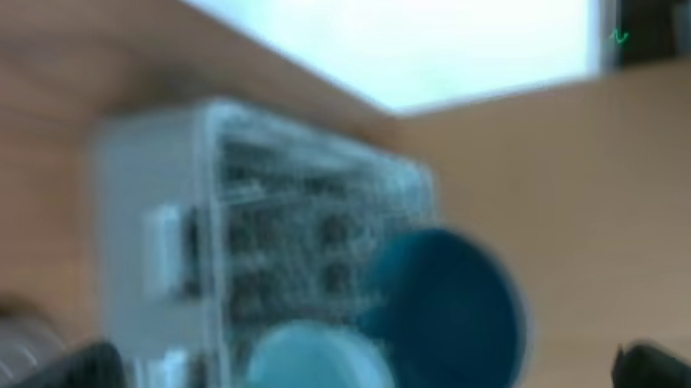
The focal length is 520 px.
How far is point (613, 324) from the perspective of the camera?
0.77 metres

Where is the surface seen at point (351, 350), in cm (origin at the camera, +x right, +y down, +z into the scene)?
(0.5, 10.8, 36.2)

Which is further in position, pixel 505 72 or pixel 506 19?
pixel 505 72

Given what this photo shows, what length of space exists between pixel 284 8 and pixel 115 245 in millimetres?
288

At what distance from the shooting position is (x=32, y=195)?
341 mm

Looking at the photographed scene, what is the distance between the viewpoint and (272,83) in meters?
0.61

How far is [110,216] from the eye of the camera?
0.38m

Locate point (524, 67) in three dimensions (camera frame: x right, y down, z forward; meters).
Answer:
(0.271, -0.191, 0.769)

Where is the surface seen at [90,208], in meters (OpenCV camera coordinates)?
(-0.181, 0.010, 0.377)

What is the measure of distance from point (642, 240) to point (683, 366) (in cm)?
79.2

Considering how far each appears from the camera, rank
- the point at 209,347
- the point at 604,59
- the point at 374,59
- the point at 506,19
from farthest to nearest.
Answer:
1. the point at 604,59
2. the point at 374,59
3. the point at 506,19
4. the point at 209,347

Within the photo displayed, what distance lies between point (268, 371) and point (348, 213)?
10.47 inches

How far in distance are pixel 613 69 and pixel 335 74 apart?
0.44 metres

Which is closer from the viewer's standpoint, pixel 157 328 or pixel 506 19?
pixel 157 328

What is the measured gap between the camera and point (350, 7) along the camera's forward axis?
536 millimetres

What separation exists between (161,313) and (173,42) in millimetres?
248

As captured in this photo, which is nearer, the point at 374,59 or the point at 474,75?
the point at 374,59

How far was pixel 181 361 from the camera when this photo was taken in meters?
0.35

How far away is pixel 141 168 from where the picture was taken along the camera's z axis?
37.1 centimetres

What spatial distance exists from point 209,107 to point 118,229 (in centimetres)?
11.0

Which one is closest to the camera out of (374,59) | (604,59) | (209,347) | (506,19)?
(209,347)

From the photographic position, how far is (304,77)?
68.1 centimetres

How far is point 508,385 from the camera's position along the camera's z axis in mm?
480
